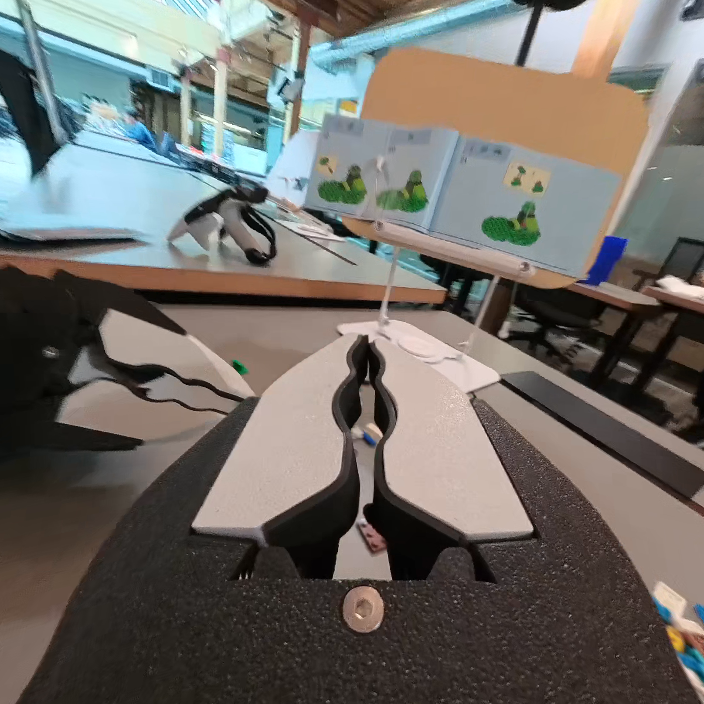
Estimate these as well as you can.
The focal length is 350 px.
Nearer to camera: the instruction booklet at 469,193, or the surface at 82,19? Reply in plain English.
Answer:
Pretty sure it's the instruction booklet at 469,193.
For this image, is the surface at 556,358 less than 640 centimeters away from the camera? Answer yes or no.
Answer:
Yes.
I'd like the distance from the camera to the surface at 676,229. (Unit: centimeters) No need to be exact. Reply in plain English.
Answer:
That's 294 centimeters.
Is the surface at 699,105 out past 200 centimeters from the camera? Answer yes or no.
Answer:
Yes.
